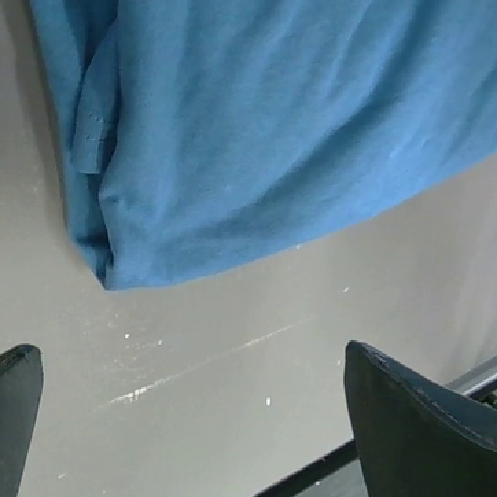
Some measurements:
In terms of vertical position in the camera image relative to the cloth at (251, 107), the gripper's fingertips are further down.
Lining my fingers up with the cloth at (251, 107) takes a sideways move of 0.019m to the right.
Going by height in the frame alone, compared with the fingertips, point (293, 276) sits higher.
